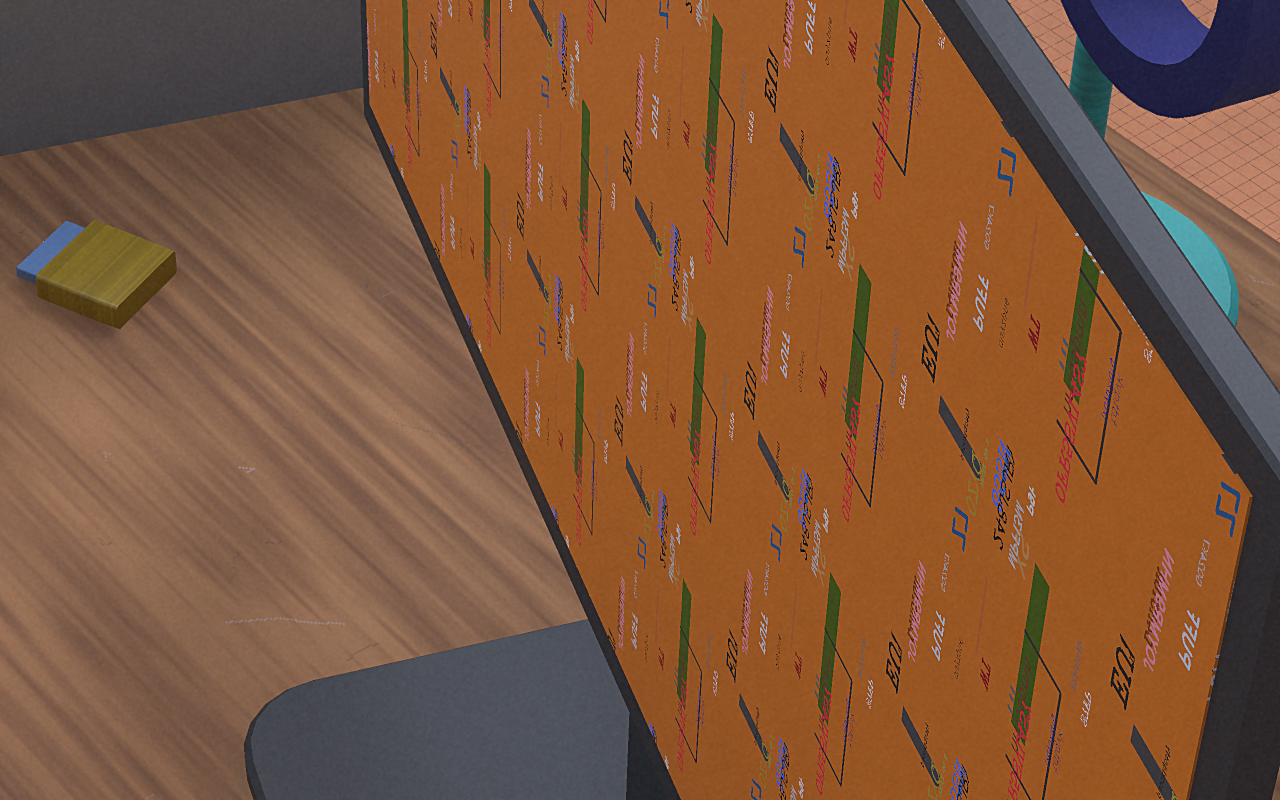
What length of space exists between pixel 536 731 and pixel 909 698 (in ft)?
1.079

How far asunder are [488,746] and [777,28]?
362mm

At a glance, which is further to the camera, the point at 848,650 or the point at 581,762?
the point at 581,762

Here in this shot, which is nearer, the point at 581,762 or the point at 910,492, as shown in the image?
the point at 910,492

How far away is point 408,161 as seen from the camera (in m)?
0.956

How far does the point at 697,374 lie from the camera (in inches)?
28.09

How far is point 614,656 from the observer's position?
2.749 ft

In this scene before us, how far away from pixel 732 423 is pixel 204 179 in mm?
469

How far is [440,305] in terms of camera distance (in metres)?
1.084

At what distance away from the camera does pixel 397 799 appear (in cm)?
91.8

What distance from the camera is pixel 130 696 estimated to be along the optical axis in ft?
3.137

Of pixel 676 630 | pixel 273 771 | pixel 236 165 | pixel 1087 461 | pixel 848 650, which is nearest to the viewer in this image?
pixel 1087 461

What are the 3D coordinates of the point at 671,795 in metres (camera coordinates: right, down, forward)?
(0.008, 0.095, 0.810)

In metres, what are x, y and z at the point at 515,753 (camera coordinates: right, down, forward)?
(-0.034, 0.097, 0.931)

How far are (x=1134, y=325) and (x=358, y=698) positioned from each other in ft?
1.608

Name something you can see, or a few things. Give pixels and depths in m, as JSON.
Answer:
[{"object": "plug", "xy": [98, 271], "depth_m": 1.076}]

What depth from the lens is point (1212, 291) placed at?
107.8 cm

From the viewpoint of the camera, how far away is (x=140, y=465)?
1025 millimetres
